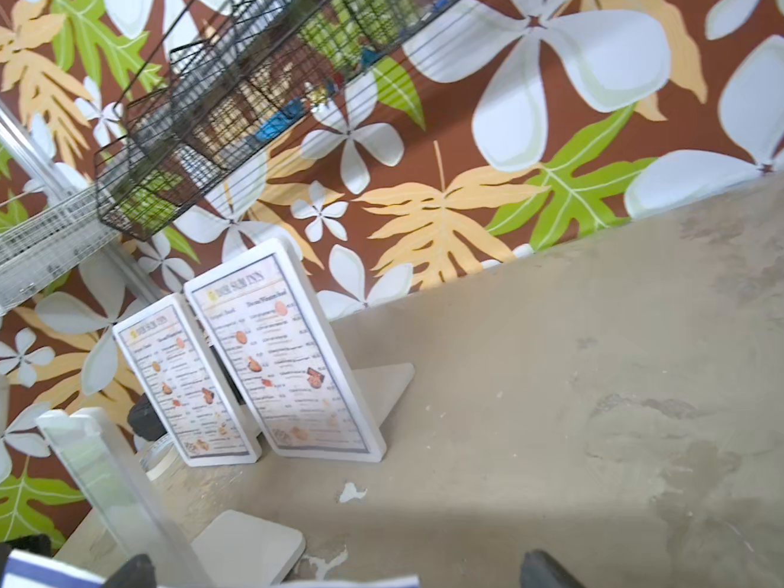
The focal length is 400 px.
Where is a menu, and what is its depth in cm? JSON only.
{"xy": [166, 357], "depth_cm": 51.6}
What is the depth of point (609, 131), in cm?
43.7
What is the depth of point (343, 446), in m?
0.409
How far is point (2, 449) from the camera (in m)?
0.668
